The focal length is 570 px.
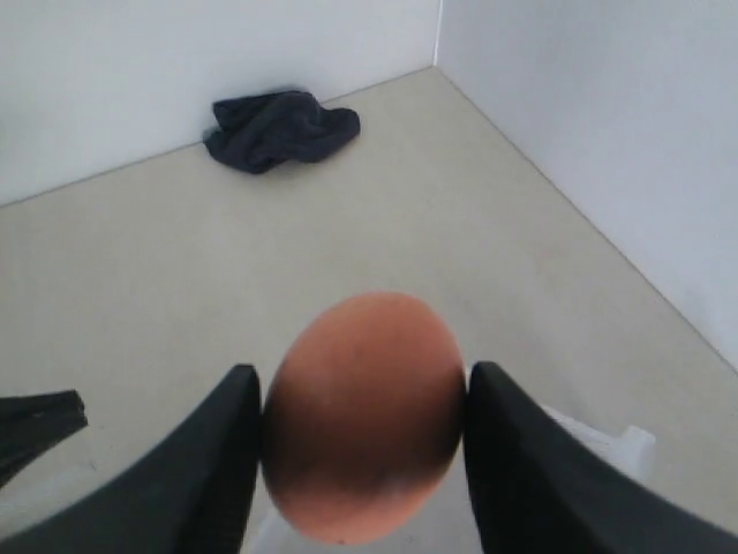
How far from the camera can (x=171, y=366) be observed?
0.588 meters

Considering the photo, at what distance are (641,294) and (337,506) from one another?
612 millimetres

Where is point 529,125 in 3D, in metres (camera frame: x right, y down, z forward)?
(0.212, -0.165, 0.744)

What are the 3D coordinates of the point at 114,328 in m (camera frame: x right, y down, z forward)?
(-0.272, 0.082, 0.618)

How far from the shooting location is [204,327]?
2.019ft

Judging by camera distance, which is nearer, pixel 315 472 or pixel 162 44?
pixel 315 472

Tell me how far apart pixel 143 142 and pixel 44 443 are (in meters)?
0.513

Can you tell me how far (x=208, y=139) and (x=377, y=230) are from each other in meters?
0.277

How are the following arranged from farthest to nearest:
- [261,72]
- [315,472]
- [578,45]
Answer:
[261,72]
[578,45]
[315,472]

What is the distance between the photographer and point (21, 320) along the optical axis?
2.053 feet

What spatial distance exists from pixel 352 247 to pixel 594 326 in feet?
0.925

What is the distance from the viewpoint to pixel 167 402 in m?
0.564

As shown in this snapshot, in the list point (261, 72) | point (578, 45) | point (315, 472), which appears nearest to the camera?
point (315, 472)

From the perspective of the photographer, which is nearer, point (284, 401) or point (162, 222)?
point (284, 401)

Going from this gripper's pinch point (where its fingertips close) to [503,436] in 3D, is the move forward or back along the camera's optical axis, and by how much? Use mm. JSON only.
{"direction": "back", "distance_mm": 28}

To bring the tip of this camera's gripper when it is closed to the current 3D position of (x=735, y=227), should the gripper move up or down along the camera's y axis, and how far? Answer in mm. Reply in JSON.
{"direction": "up", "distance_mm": 54}

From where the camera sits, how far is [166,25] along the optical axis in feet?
2.140

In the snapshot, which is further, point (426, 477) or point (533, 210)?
point (533, 210)

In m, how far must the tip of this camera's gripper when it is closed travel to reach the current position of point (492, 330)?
0.507

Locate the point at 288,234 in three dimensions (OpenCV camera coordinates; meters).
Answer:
(-0.095, -0.021, 0.694)

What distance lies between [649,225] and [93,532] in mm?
648

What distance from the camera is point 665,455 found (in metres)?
0.525

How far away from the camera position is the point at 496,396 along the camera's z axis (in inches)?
3.89

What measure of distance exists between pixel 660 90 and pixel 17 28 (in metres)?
0.637

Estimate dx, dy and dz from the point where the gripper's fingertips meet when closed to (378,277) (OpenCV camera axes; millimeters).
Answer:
(14, -3, 531)

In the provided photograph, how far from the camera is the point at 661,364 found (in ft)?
1.905

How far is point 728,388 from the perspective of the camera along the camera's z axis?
56.4 centimetres
